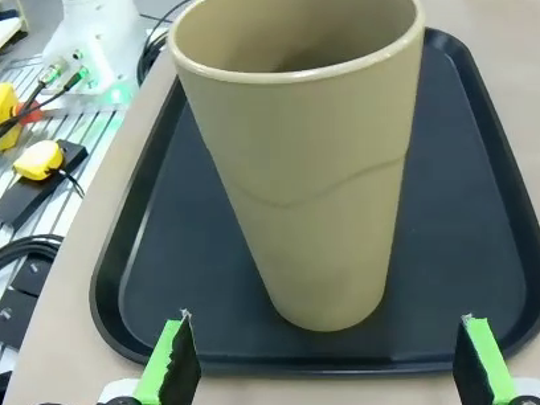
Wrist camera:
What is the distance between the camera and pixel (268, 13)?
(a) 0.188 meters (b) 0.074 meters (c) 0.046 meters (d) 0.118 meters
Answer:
a
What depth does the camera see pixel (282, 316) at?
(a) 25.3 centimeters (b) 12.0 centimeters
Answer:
a
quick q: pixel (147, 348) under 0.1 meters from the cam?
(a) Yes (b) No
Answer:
b
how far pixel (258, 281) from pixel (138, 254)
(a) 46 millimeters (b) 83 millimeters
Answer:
b
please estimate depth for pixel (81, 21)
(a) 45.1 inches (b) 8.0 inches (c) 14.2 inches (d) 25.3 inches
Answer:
d
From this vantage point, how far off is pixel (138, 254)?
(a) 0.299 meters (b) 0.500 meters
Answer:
a
